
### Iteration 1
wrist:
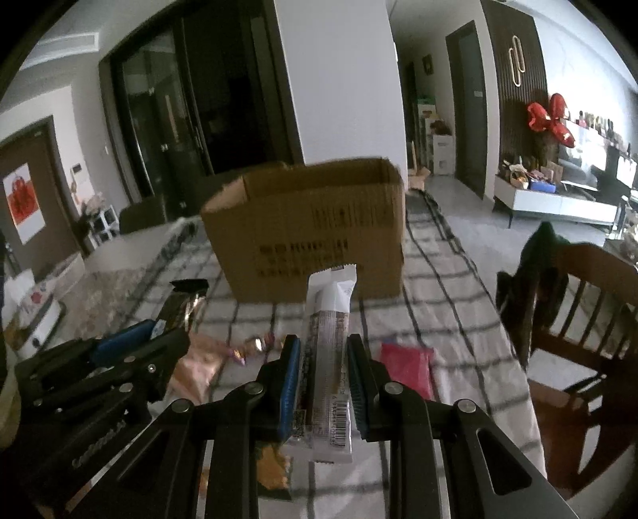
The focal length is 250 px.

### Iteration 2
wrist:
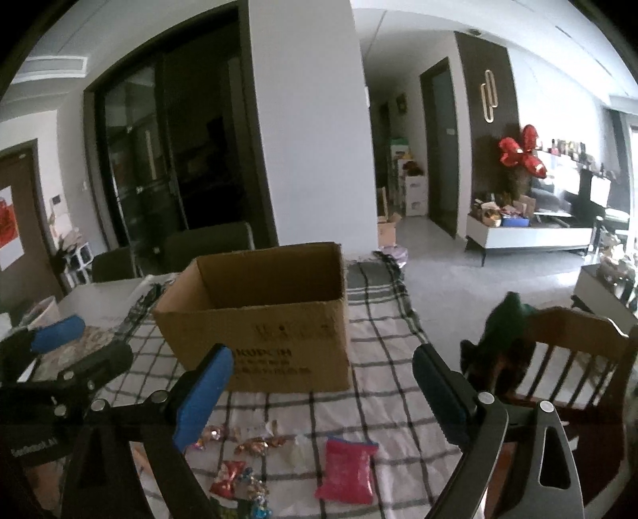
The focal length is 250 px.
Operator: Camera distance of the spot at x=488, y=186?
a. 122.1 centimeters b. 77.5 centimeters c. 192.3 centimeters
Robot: c
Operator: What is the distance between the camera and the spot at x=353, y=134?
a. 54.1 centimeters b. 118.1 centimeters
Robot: b
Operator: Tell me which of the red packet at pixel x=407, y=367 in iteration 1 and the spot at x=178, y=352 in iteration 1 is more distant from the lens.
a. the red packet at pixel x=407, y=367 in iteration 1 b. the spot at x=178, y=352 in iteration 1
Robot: a
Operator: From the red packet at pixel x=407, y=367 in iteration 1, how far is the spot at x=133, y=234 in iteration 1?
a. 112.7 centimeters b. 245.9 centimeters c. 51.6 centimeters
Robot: a
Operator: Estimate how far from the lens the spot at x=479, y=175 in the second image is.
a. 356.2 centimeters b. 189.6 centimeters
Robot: b
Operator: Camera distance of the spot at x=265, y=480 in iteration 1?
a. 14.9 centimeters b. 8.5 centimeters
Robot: a
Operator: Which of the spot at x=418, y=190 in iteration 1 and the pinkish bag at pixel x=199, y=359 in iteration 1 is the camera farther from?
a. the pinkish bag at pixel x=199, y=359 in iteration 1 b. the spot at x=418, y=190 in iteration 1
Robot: b
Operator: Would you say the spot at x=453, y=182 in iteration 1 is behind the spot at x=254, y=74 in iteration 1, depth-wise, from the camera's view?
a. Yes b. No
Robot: a
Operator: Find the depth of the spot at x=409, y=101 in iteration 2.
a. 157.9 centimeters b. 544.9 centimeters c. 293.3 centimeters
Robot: c
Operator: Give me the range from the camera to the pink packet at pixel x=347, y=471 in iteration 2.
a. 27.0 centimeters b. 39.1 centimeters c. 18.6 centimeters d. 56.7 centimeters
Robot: c
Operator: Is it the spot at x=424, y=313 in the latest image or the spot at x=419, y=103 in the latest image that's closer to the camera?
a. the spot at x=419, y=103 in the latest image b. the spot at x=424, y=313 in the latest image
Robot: b
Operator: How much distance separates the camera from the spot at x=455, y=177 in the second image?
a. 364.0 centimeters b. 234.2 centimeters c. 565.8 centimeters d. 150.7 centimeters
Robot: b
